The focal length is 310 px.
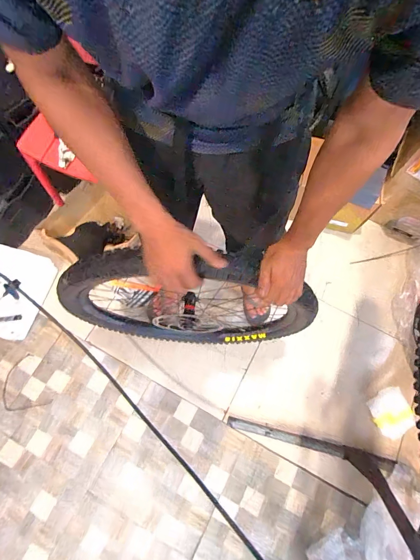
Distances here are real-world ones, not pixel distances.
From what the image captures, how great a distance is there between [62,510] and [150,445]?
1.115ft

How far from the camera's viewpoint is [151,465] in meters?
1.042

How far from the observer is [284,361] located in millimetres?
1176

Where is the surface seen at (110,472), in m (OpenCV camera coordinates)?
(-0.339, 0.655, 1.047)

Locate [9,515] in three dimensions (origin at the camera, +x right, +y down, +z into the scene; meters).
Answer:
(-0.652, 0.764, 0.997)

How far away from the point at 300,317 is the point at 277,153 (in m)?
0.431

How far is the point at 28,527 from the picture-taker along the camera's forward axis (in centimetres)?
99.0

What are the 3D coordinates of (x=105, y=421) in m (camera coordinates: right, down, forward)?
(-0.374, 0.503, 1.095)

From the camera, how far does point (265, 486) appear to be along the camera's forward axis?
103.9 centimetres

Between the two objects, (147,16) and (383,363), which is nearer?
(147,16)

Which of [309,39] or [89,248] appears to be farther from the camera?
[89,248]

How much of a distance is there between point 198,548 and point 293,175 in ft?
3.756

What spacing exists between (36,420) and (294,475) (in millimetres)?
923

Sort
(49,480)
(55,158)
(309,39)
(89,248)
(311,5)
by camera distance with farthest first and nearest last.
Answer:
(89,248)
(49,480)
(55,158)
(309,39)
(311,5)

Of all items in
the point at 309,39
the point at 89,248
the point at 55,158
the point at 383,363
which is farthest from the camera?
the point at 89,248

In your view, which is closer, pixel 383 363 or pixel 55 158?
pixel 55 158

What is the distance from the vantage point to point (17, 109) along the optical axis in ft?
3.371

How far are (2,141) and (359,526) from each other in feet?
5.587

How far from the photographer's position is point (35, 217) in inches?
51.19

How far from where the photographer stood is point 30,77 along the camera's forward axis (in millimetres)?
327

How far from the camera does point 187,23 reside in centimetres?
21.4

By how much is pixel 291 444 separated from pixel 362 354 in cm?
44.0

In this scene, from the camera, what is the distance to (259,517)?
1000 millimetres
